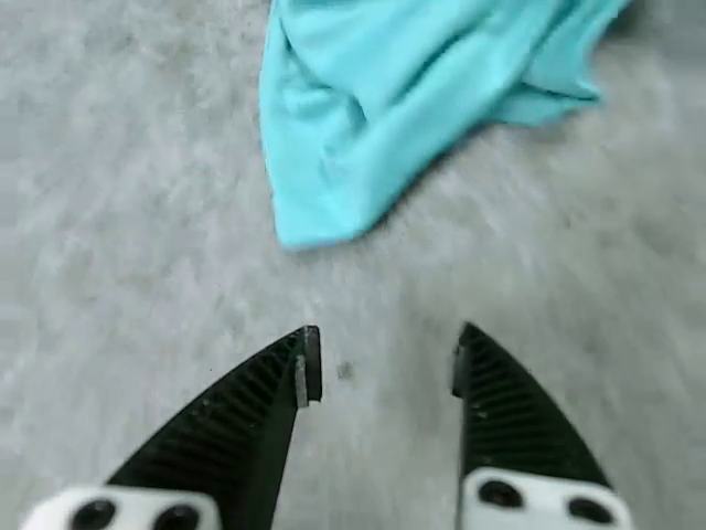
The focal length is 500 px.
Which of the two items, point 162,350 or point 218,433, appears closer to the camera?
point 218,433

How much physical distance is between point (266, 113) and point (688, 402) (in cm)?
16.5

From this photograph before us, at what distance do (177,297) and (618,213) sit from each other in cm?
14.2

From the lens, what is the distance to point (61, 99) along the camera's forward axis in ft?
0.517

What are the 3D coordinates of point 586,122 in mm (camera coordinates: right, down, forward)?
(75, -42, 153)

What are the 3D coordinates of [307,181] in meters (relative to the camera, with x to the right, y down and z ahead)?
(-0.010, -0.024, 0.155)

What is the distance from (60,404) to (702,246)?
0.706 feet

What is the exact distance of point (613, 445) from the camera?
0.545 feet

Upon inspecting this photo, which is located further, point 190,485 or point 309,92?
point 309,92

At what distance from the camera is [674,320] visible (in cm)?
16.0

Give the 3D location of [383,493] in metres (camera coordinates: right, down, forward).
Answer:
(0.015, 0.079, 0.171)

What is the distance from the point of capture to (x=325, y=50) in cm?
14.9

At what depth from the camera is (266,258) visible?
0.528 ft

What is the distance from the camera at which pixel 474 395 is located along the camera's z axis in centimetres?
10.3

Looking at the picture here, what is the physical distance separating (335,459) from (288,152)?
0.103 meters

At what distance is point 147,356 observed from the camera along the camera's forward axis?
0.167m

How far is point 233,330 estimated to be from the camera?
0.540 ft

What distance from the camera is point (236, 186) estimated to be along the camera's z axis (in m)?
0.158

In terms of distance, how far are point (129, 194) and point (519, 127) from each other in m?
0.123
